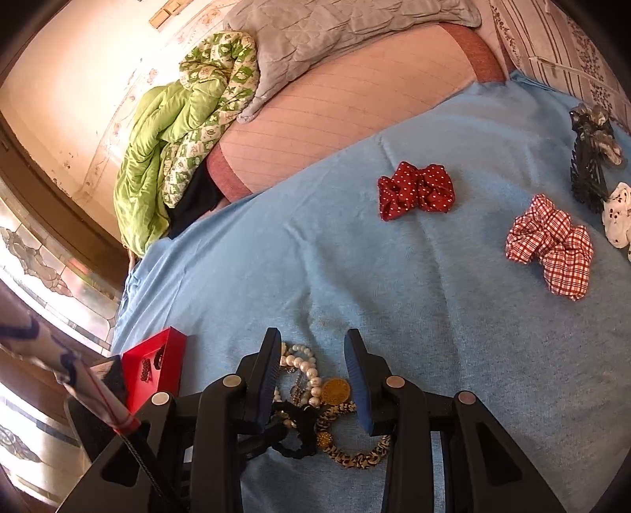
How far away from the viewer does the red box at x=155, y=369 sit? About 359 mm.
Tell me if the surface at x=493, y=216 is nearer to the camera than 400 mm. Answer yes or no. Yes.
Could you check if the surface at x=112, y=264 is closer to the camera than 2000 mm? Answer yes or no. Yes.
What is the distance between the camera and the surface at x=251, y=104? About 445 mm.
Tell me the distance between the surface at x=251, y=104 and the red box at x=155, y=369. About 593 mm.
